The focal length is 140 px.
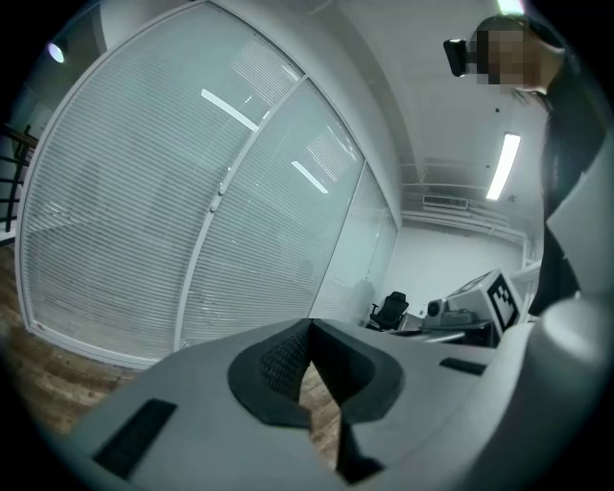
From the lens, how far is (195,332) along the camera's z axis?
72.5cm

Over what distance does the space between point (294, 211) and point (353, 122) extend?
138.1cm

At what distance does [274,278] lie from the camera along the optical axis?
1108 millimetres

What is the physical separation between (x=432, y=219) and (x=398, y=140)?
78.99 inches

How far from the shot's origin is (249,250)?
0.926m

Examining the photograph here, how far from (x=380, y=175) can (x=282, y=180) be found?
1862 mm

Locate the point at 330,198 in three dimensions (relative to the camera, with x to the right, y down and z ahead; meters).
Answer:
(0.217, -0.475, 1.380)

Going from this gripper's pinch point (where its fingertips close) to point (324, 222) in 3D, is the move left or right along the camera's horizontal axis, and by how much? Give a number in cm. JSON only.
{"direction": "right", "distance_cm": 15.0}

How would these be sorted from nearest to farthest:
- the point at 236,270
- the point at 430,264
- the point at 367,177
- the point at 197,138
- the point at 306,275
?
the point at 197,138, the point at 236,270, the point at 306,275, the point at 367,177, the point at 430,264

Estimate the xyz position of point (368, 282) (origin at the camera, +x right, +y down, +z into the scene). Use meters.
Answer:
(1.149, 0.696, 2.596)

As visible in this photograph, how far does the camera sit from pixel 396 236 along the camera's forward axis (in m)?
3.511

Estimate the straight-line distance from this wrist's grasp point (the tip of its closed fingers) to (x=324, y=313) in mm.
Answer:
1793

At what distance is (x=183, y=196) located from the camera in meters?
0.597

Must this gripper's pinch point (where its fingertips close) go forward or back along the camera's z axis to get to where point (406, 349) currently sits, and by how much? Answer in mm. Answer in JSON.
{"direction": "back", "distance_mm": 58}

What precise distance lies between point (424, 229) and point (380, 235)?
6.135ft

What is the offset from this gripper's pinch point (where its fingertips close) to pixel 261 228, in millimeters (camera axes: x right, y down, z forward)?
(-329, -171, 846)

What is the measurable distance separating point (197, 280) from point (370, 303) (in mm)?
3289

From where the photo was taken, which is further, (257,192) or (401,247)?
(401,247)

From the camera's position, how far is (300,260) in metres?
1.266

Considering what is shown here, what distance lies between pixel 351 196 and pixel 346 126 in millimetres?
820

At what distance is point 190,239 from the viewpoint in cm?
66.2

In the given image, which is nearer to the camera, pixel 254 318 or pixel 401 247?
pixel 254 318

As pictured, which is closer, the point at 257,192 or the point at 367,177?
the point at 257,192

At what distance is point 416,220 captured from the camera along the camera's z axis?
3182mm

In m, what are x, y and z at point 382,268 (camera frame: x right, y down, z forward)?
(1.670, 0.523, 3.049)

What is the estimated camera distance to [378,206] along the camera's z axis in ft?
7.372

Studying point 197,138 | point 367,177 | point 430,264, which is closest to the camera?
point 197,138
